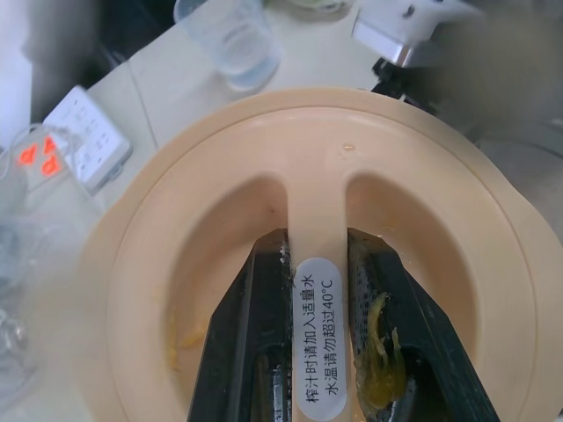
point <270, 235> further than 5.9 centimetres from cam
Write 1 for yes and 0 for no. 1
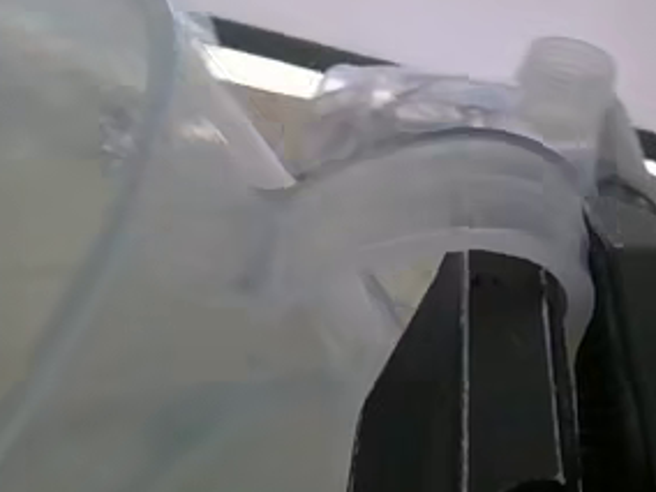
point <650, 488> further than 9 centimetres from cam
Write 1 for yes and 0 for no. 0
